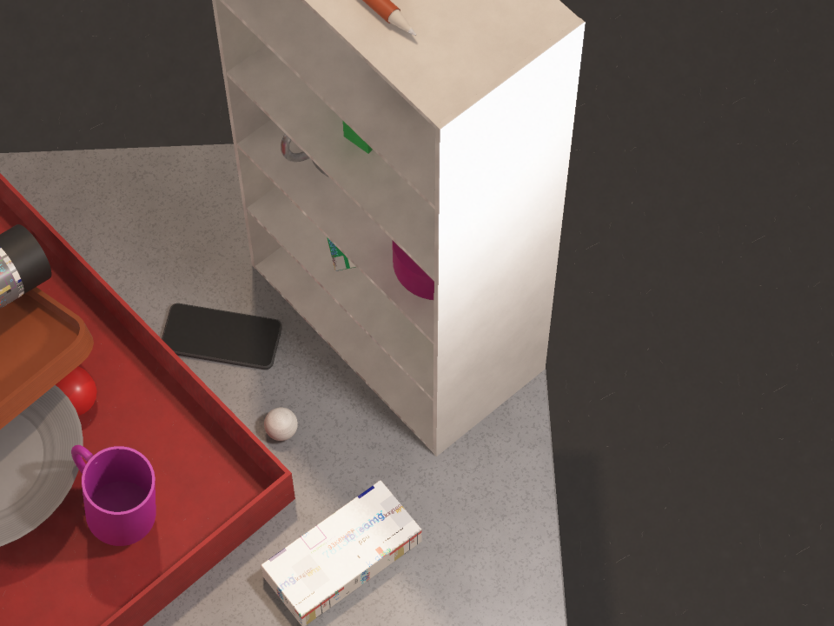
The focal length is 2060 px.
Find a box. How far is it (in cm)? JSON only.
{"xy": [341, 553], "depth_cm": 235.5}
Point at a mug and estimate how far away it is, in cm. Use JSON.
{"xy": [117, 493], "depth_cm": 238.9}
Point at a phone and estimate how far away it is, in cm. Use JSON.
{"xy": [222, 336], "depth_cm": 252.2}
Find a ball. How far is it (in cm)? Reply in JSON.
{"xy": [281, 423], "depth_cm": 243.3}
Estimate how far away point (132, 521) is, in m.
2.300
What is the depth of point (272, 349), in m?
2.513
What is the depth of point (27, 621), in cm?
235.6
